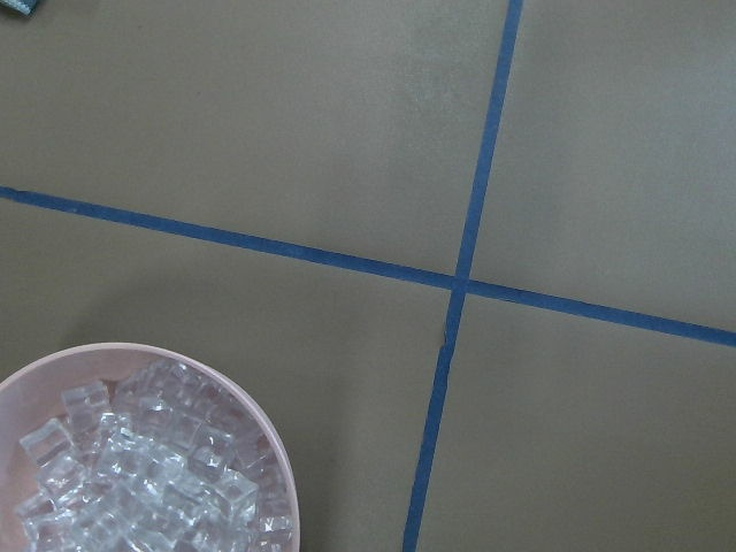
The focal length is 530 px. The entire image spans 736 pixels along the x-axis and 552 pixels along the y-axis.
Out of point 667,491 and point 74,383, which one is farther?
point 667,491

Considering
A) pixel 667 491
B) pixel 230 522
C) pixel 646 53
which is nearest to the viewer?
pixel 230 522

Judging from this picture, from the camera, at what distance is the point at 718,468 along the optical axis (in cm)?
36.4

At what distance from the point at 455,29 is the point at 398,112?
77 millimetres

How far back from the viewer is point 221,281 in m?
0.387

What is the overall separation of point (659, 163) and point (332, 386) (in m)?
0.285

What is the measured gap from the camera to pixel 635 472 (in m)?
0.366

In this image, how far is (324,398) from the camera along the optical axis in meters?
0.377

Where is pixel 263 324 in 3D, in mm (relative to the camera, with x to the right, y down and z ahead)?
(-76, 36, 383)

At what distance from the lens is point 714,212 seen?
0.379 m

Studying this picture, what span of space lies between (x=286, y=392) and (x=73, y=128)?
0.257 m

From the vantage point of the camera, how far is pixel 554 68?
1.288ft

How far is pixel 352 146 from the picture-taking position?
39.3 cm

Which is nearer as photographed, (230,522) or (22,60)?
(230,522)

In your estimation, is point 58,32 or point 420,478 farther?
point 58,32

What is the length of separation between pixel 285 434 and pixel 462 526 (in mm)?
138

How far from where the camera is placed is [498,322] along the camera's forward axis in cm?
37.8

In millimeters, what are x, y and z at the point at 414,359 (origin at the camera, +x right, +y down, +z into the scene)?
(32, 60, 378)

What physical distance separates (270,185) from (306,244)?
5.1 centimetres

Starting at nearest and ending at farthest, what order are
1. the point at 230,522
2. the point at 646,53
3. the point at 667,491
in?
the point at 230,522 → the point at 667,491 → the point at 646,53

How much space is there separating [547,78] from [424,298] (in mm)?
186

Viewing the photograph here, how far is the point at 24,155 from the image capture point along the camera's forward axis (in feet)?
1.317

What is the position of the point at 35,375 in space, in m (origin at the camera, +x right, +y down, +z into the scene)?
(-0.187, 0.057, 0.297)
